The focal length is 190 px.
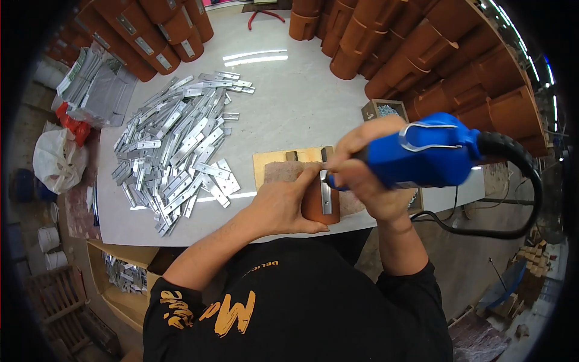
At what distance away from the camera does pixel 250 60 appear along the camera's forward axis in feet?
1.343

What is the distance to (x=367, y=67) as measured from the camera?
39.6 cm

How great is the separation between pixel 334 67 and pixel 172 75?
0.462m

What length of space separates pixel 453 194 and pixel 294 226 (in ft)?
1.918

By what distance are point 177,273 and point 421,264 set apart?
1.358ft

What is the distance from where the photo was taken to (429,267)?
0.817 ft

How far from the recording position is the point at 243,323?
6.36 inches

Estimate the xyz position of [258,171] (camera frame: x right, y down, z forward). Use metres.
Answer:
(-0.071, -0.048, 0.396)

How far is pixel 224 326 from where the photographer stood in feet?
0.518

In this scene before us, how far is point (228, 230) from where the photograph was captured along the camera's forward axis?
0.908ft

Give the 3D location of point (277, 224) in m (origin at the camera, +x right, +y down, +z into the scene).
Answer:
(-0.020, 0.045, 0.277)

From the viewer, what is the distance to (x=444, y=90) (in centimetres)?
23.5

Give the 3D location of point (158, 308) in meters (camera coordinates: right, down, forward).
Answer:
(-0.205, 0.177, 0.192)

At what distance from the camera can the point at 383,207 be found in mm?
129

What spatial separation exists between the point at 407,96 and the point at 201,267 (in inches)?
23.44

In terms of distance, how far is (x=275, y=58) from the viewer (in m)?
0.414
